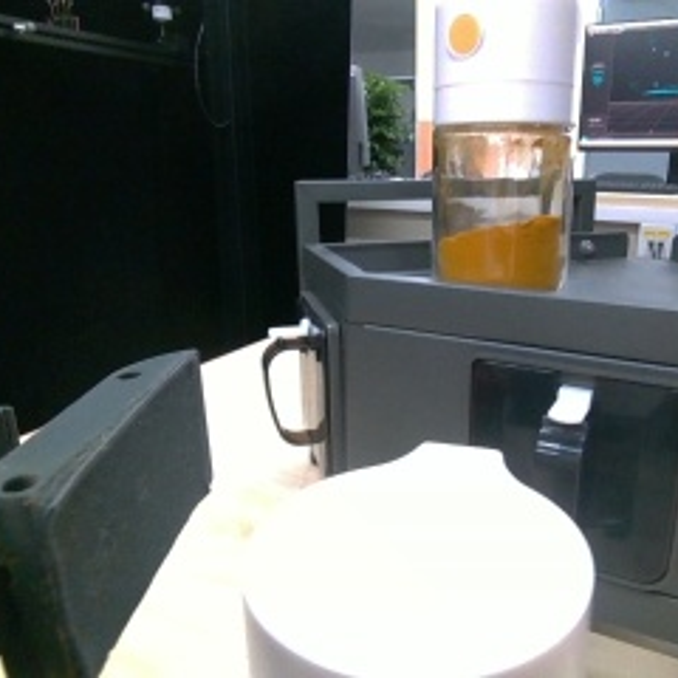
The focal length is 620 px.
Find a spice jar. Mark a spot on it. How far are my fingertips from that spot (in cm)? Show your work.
Where the fingertips would meet: pixel (471, 374), depth ≈ 11.2 cm
Spice jar: pixel (504, 40), depth ≈ 22.2 cm
Forward = object depth - fingertip depth = 22.2 - 11.2 = 11.0 cm
Right of the fingertips ≈ 2.1 cm
Down from the fingertips ≈ -11.5 cm
Straight-line distance = sqrt(forward^2 + right^2 + down^2) = sqrt(11.0^2 + 2.1^2 + (-11.5)^2) = 16.1 cm
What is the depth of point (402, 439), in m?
0.25
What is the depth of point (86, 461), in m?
0.07
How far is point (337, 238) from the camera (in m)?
1.65
